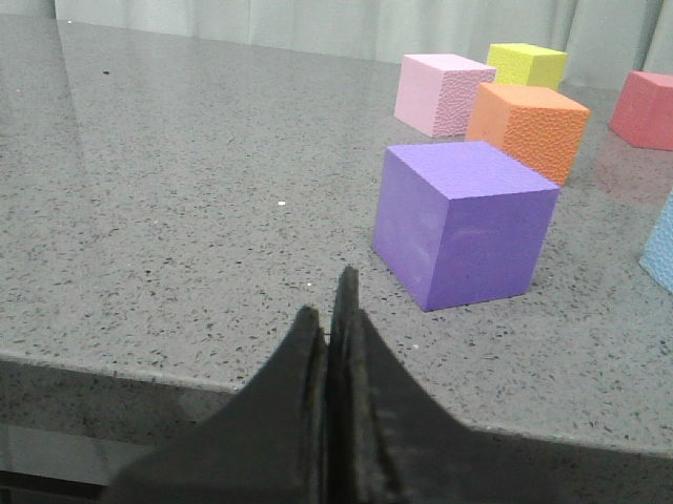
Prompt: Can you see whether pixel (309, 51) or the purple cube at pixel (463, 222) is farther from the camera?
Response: pixel (309, 51)

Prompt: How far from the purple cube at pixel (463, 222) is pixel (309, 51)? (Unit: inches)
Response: 23.7

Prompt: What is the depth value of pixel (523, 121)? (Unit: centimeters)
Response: 36.0

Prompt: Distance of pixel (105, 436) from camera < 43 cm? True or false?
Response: True

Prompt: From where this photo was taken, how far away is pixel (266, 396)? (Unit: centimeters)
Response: 7.8

